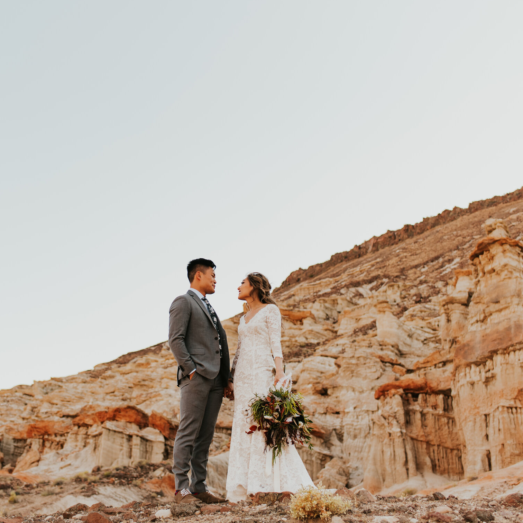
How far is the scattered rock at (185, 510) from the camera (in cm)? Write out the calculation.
Edges: (170, 509), (196, 508)
True size ~ 25.2 cm
Apparent size = sqrt((196 - 170)**2 + (509 - 508)**2) = 26 px
Focal length ~ 590 px
Depth = focal length * true size / apparent size = 590 * 25.2 / 26 = 571.8 cm
